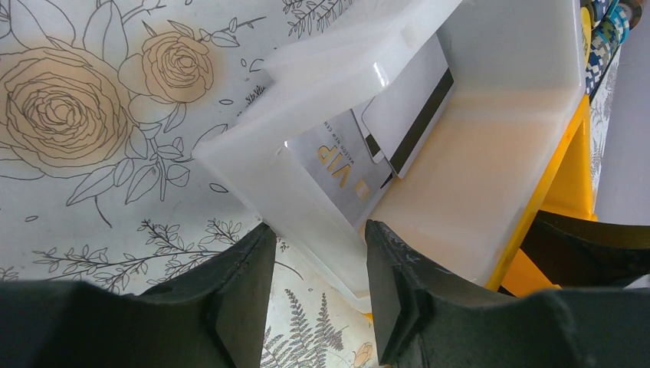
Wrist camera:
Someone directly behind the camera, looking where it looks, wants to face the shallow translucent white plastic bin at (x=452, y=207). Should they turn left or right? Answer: Right
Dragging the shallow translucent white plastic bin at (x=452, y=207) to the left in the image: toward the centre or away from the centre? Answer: Toward the centre
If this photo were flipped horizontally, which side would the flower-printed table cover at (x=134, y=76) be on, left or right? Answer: Right
